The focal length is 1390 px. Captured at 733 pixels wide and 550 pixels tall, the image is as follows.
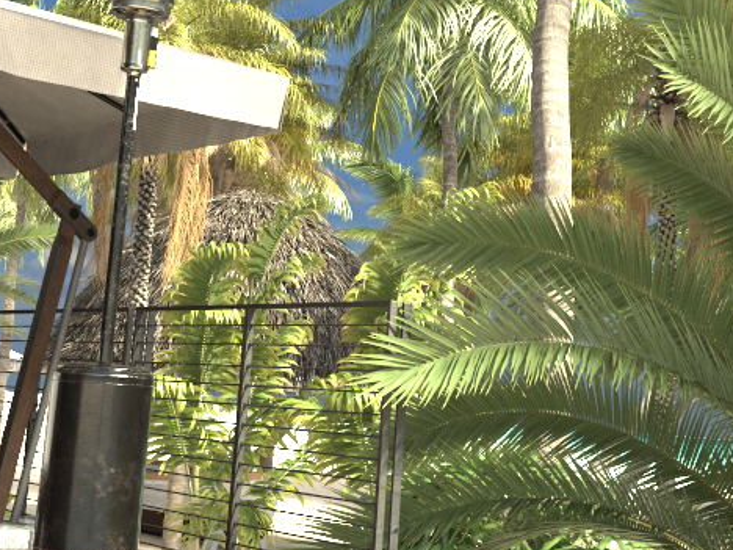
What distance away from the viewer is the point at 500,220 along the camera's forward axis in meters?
5.94

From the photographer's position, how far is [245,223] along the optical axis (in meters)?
24.3

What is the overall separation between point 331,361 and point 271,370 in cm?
739

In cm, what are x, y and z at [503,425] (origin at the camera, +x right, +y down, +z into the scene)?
(62, 67, 634)

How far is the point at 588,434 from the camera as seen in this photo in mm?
6162

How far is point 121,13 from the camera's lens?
4.37 metres

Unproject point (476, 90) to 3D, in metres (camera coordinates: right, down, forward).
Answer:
(2.53, -4.23, 31.55)

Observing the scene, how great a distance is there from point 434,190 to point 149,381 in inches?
1422

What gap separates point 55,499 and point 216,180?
26280 mm

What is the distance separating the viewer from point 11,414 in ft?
19.3

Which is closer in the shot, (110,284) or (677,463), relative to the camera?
(110,284)

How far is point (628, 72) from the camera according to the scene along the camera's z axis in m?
20.4

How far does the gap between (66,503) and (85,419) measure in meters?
0.24

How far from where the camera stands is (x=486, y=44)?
3124cm

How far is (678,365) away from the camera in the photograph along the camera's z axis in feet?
16.2

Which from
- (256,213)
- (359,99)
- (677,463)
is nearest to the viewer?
(677,463)

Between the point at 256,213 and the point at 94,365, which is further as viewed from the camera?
the point at 256,213

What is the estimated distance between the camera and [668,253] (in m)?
5.79

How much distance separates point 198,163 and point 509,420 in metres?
15.8

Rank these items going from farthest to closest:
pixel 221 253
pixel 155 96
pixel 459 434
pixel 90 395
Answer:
pixel 221 253 > pixel 459 434 > pixel 155 96 > pixel 90 395

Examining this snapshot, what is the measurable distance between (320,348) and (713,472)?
1711 cm

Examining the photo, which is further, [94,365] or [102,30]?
[102,30]

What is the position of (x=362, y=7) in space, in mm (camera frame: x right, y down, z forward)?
(-89, -5885, 30150)
